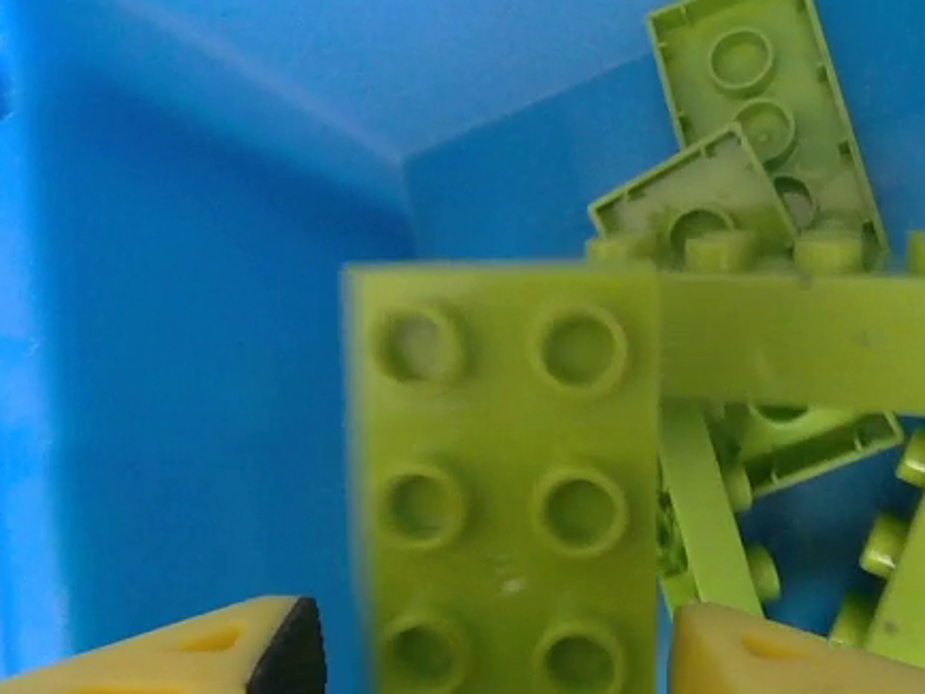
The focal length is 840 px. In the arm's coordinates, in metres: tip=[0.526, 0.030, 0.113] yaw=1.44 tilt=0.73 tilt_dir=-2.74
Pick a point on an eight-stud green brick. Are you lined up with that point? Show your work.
Eight-stud green brick: at (496, 513)
Going straight down, the gripper lands at: (492, 641)
Offset right in the image ≈ 0.003 m
Offset up in the image ≈ 0.015 m
Image right, in the arm's axes = (cos(yaw), sin(yaw)) = (cos(1.44), sin(1.44)) = (0.130, 0.991)
Image up, in the arm's axes = (-sin(yaw), cos(yaw)) = (-0.991, 0.130)
Move = offset right · image right + offset up · image up = 0.003 · (0.130, 0.991) + 0.015 · (-0.991, 0.130) = (-0.014, 0.005) m
Goal = tip + move = (0.526, 0.030) + (-0.014, 0.005) = (0.512, 0.035) m
Distance to move = √((-0.014)² + 0.005²) = 0.015 m
Lined up (within 0.02 m)? 0.015 < 0.02, so yes
